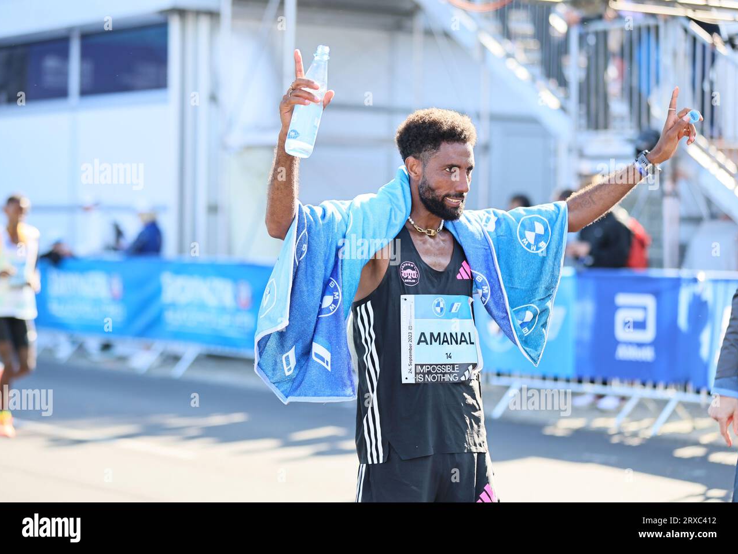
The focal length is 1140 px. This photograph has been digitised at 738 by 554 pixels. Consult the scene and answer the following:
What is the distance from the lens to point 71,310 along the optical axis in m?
16.3

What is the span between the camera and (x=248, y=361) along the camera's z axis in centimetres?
1586

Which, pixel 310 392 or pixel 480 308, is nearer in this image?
pixel 310 392

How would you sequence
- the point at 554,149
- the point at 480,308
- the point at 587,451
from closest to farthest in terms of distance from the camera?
the point at 587,451 → the point at 480,308 → the point at 554,149

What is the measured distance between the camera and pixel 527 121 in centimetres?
2114

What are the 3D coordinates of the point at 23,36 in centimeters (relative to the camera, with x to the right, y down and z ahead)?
(-674, -469, 2228)

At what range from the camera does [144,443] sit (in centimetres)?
969

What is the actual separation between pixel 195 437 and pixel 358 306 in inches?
234

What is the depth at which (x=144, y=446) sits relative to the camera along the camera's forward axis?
956 cm

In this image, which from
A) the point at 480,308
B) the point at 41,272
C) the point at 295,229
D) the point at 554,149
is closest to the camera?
the point at 295,229

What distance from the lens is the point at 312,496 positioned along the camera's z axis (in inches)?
303

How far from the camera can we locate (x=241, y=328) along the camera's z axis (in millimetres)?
13789

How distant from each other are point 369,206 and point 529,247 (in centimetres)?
71

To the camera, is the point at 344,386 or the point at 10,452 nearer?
the point at 344,386

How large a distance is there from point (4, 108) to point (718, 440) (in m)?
17.7

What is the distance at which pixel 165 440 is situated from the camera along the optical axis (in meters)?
9.88

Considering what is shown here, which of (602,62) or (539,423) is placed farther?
(602,62)

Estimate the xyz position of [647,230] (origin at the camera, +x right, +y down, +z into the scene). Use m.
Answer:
(3.90, -0.64, 15.98)

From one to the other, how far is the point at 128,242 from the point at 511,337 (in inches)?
610

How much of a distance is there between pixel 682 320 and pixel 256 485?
421 centimetres

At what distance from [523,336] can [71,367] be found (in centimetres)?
1197

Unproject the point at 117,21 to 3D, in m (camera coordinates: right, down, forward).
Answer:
(-4.34, -4.41, 19.70)

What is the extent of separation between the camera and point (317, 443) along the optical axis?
9774 millimetres
